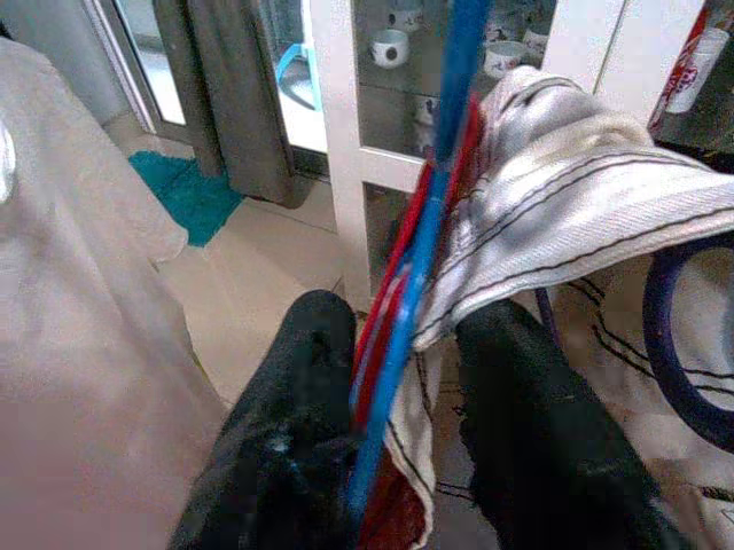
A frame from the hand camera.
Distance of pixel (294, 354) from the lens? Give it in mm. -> About 71 mm.
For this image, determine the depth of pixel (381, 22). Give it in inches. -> About 25.4 in.
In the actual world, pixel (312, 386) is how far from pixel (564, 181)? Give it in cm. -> About 6.5 cm.
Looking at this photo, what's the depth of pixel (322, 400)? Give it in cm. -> About 6.7 cm.
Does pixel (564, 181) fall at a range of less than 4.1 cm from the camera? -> No.
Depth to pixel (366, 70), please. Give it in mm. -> About 659 mm.
